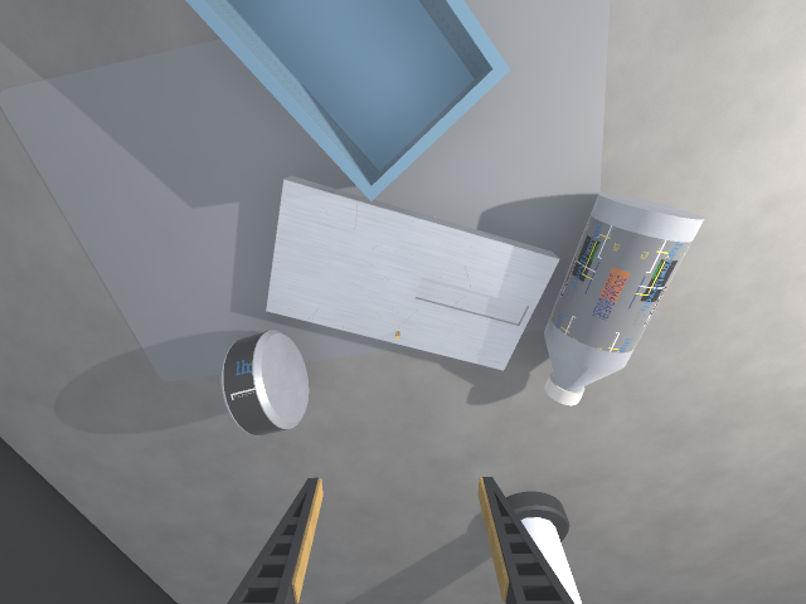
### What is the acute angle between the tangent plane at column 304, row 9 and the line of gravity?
About 90°.

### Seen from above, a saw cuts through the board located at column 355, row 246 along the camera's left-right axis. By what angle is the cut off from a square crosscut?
About 77°.

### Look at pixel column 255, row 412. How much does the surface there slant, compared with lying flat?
About 4°.

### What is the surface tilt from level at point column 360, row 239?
About 0°.

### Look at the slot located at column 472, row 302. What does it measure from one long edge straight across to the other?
About 2 cm.

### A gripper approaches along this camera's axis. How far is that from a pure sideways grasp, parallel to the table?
About 63°.

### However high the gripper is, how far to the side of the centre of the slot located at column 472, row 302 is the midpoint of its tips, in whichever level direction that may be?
About 6 cm.

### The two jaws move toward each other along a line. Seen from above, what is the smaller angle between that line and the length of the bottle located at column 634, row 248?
About 81°.

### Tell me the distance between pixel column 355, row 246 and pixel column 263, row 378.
About 12 cm.

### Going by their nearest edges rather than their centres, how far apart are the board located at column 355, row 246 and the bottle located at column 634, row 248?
About 1 cm.

